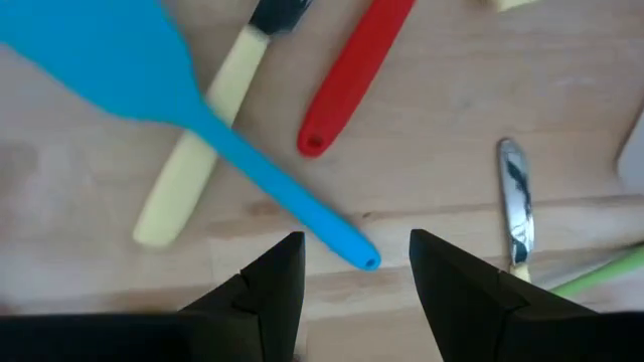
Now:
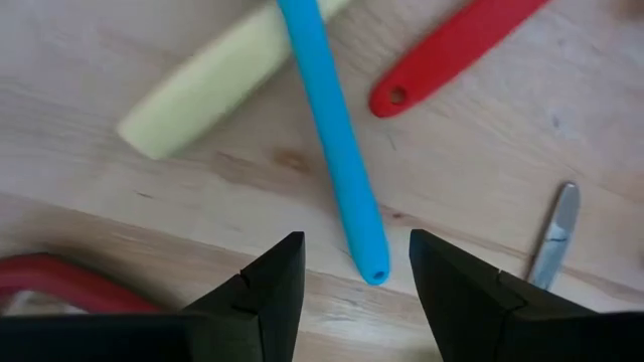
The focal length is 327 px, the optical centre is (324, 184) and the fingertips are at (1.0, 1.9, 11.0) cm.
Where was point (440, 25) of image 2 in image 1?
[325, 76]
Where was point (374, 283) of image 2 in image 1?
[370, 269]
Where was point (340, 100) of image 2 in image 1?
[267, 164]
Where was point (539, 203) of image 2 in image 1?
[486, 163]
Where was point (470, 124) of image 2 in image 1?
[390, 132]
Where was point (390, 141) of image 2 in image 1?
[330, 168]
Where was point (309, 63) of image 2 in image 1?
[232, 155]
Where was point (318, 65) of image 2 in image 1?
[241, 154]
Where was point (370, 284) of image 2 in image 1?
[366, 270]
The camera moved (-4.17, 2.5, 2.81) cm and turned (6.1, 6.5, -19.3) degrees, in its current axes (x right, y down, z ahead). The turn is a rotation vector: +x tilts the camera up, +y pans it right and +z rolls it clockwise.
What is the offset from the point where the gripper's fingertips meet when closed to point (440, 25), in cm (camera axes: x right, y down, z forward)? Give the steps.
In image 1: (325, 76)
Lens distortion: small
With the camera's turn undone = (325, 76) rotated by (-6.1, -6.5, 19.3) degrees = (318, 113)
Shift in x = 318 - 440 = -122 px
Pixels from centre = 318 - 324 = -6 px
Depth = (focal length * move right - pixels from centre * move ahead) / shift = (327 * (-4.17) - (-6) * 2.81) / (-122) = (-1363.59 - (-16.86)) / (-122) = -1346.73 / (-122) = 11.0 cm
Right of the camera = (x - centre x) * depth / focal length = (440 - 324) * 11.0 / 327 = 3.9 cm
Down from the camera = (y - centre y) * depth / focal length = (25 - 184) * 11.0 / 327 = -5.3 cm
Offset = (right, down, depth) - fingertips = (3.9, -5.3, 11.0) - (1.0, 1.9, 11.0) = (2.9, -7.2, 0.0) cm
If I closed now, would that point be between the fingertips? no
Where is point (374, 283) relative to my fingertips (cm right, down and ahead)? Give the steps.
In image 1: (370, 269)
Lens distortion: small
With the camera's turn undone = (370, 269) rotated by (-6.1, -6.5, 19.3) degrees = (297, 311)
Shift in x = 297 - 374 = -77 px
Pixels from centre = 297 - 324 = -27 px
Depth = (focal length * move right - pixels from centre * move ahead) / shift = (327 * (-4.17) - (-27) * 2.81) / (-77) = (-1363.59 - (-75.87)) / (-77) = -1287.72 / (-77) = 16.7 cm
Right of the camera = (x - centre x) * depth / focal length = (374 - 324) * 16.7 / 327 = 2.6 cm
Down from the camera = (y - centre y) * depth / focal length = (283 - 184) * 16.7 / 327 = 5.1 cm
Offset = (right, down, depth) - fingertips = (2.6, 5.1, 16.7) - (1.0, 1.9, 11.0) = (1.6, 3.2, 5.7) cm
If I closed now, would that point be between the fingertips? no
